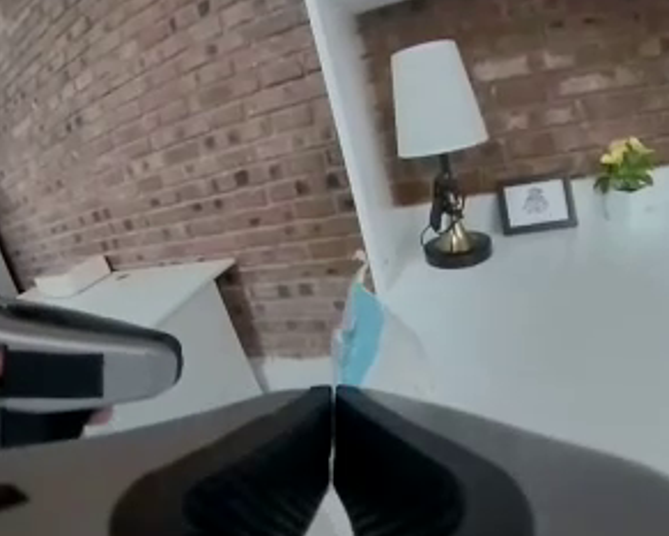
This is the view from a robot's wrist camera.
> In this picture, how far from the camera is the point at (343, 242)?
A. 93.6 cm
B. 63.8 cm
A. 93.6 cm
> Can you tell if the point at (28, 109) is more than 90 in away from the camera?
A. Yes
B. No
B. No
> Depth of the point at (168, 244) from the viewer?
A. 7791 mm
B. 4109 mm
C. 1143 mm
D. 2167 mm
C. 1143 mm
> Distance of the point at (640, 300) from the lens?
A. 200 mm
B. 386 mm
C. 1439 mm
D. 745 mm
B. 386 mm
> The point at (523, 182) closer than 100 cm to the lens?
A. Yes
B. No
A. Yes
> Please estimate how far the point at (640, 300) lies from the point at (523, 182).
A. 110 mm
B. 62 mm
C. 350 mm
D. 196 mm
C. 350 mm
